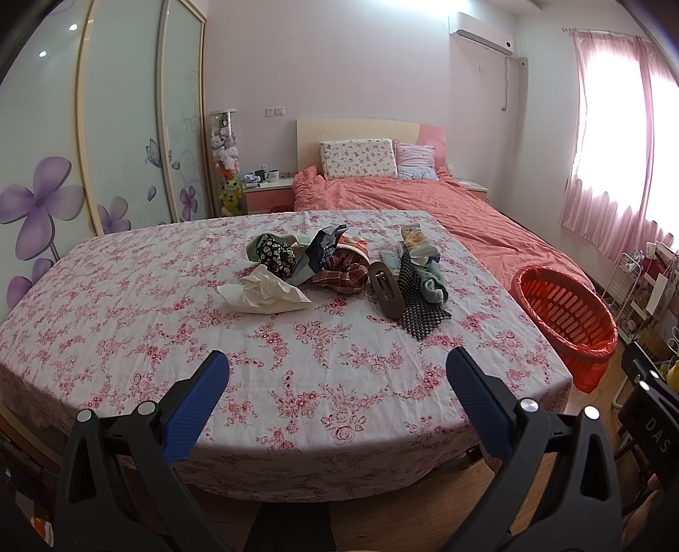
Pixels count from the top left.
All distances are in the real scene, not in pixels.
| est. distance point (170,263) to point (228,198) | 2.07m |
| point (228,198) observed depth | 2.25m |
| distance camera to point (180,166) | 1.60m |
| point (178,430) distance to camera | 0.06m |
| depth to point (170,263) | 0.44m |
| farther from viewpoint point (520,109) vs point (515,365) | point (520,109) |
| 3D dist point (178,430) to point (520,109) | 3.76m |
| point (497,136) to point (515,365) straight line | 3.27m |
